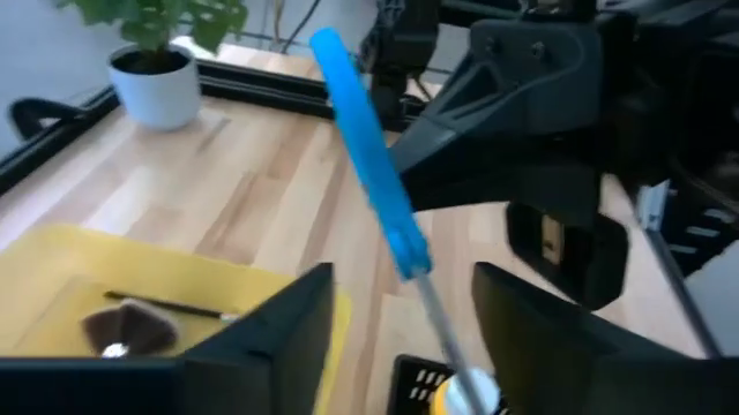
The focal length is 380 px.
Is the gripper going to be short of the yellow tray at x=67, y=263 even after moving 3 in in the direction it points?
Yes
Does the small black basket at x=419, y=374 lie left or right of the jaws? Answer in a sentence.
Pretty sure it's right.
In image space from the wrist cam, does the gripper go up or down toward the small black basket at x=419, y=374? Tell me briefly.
In the picture, down.
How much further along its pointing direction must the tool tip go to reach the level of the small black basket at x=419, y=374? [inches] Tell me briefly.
4.4 in forward.
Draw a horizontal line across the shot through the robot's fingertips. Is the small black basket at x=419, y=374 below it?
Yes.
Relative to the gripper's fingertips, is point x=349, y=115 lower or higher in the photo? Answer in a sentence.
Point x=349, y=115 is higher in the photo.
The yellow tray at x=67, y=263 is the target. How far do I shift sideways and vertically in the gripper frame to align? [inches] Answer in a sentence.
You'd move 10.4 in left and 3.5 in down.
